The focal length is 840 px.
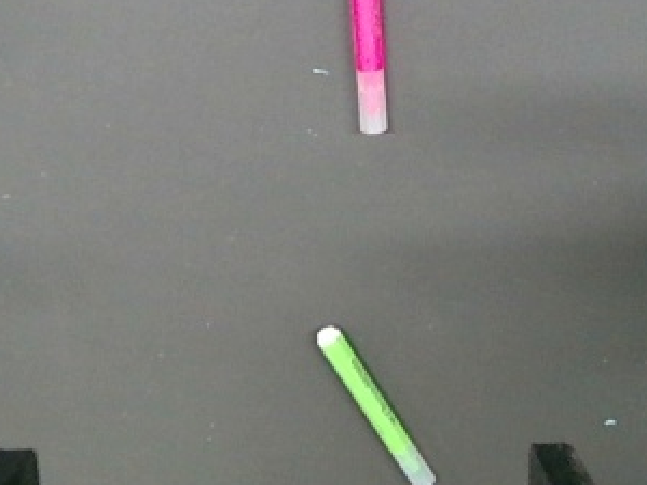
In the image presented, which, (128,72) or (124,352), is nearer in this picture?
(128,72)

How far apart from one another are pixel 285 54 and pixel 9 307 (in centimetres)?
23.8

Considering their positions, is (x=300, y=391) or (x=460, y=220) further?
(x=300, y=391)

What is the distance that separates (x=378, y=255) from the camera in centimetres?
50.8

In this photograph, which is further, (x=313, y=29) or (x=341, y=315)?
(x=341, y=315)

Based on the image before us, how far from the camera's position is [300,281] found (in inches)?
20.34

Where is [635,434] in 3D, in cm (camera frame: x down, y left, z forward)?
(12.5, -20.4, 55.0)

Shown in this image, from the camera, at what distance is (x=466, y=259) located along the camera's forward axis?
50.7 cm

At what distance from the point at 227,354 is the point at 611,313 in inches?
9.51

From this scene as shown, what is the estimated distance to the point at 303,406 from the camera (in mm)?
551

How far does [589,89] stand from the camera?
464 mm

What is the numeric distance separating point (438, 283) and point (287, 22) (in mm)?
181

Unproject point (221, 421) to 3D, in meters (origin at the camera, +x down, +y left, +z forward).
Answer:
(0.116, 0.067, 0.558)

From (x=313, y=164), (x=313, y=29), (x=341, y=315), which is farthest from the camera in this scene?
(x=341, y=315)

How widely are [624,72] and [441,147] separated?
111 mm

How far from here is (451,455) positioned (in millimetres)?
561

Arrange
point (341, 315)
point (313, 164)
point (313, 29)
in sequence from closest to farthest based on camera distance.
1. point (313, 29)
2. point (313, 164)
3. point (341, 315)

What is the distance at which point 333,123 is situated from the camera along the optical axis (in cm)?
47.8

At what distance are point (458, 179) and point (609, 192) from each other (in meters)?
0.089

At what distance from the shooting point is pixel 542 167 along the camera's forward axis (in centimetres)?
48.3

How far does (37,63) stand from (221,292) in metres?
0.173

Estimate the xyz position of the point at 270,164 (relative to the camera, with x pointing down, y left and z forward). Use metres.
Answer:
(-0.046, 0.031, 0.489)

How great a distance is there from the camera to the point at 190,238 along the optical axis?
0.509 metres
